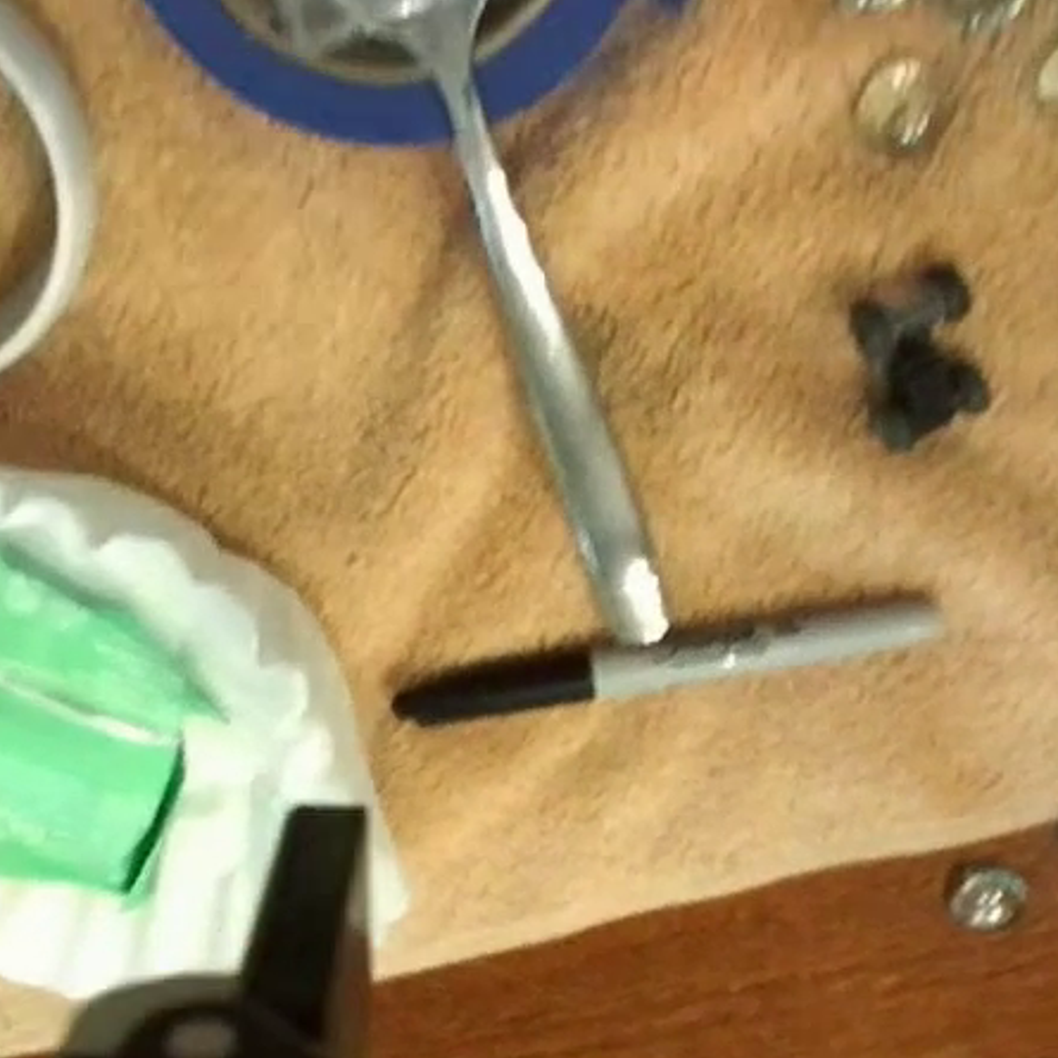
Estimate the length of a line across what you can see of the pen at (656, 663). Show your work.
Physical size ~ 13.7 cm
Endpoints: (392, 703), (943, 621)
Size in pixels = sqrt((943 - 392)**2 + (703 - 621)**2) = 557 px
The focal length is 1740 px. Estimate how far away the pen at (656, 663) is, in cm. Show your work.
Depth = focal length * physical size / size in pixels = 1740 * 13.7 / 557 = 42.8 cm
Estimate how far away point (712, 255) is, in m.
0.386
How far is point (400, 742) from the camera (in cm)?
45.2
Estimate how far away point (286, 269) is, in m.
0.392
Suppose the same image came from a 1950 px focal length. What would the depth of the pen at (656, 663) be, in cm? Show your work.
Depth = focal length * physical size / size in pixels = 1950 * 13.7 / 557 = 48.0 cm
